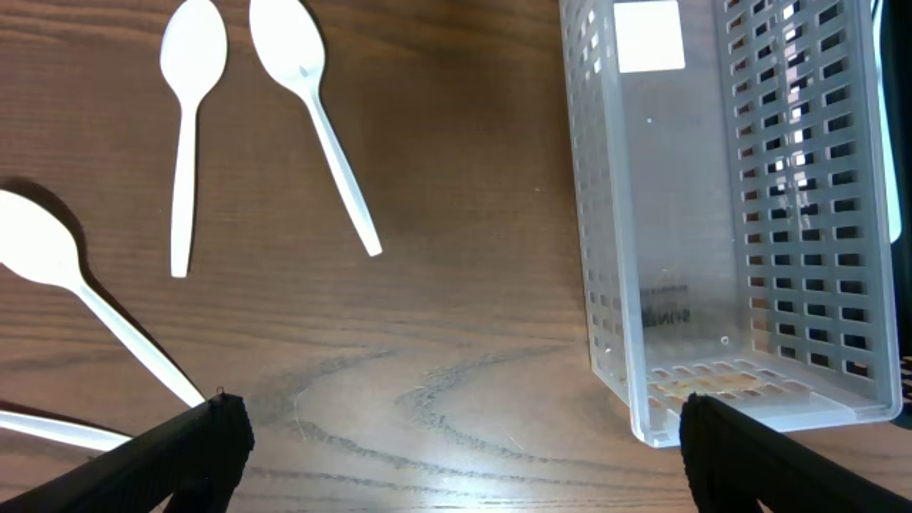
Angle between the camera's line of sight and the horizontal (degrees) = 86
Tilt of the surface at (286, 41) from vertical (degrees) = 87
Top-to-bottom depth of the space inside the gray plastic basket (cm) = 10
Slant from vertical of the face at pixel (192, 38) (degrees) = 89
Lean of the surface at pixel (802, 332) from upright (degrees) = 5
